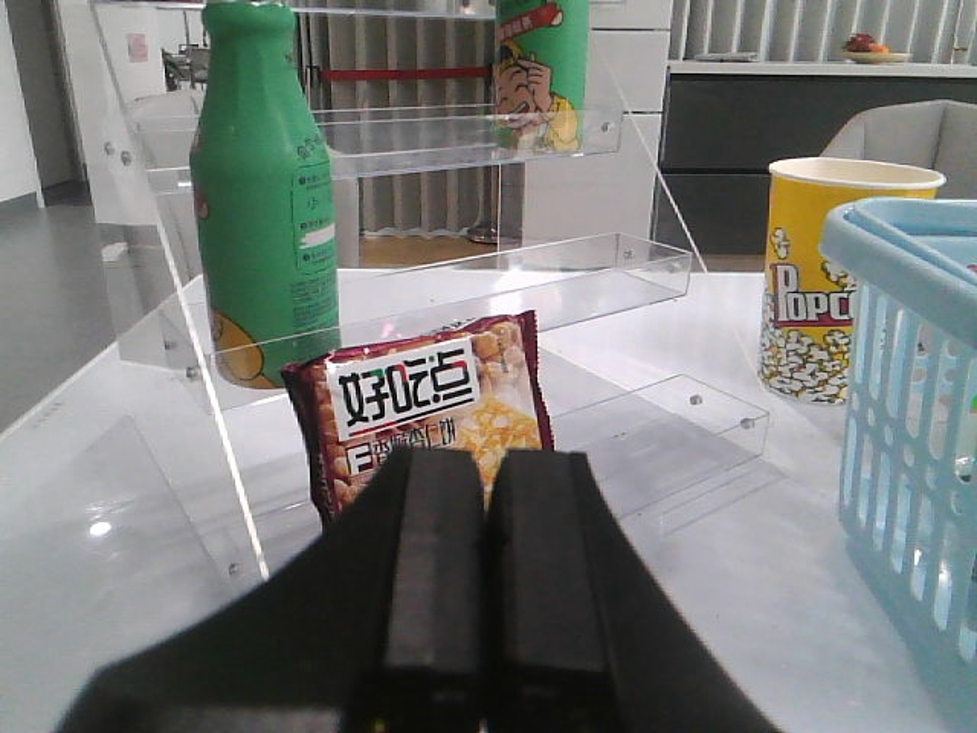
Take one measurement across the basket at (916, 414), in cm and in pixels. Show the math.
Actual span ≈ 22.1 cm
Opposite edges: (898, 197), (898, 631)
Span in pixels = 631 - 197 = 434 px
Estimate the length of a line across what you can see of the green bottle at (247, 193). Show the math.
Actual span ≈ 6.3 cm
Opposite edges: (195, 197), (332, 189)
Span in pixels = √((332 - 195)² + (197 - 189)²) = 137 px
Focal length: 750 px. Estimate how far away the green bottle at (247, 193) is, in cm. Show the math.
Distance from the camera = focal length × actual span / span in pixels = 750 × 6.3 / 137 = 34.5 cm
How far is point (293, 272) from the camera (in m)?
0.36
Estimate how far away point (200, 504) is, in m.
0.46
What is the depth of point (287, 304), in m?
0.37
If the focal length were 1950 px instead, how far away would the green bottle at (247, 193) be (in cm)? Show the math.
Distance from the camera = focal length × actual span / span in pixels = 1950 × 6.3 / 137 = 89.7 cm
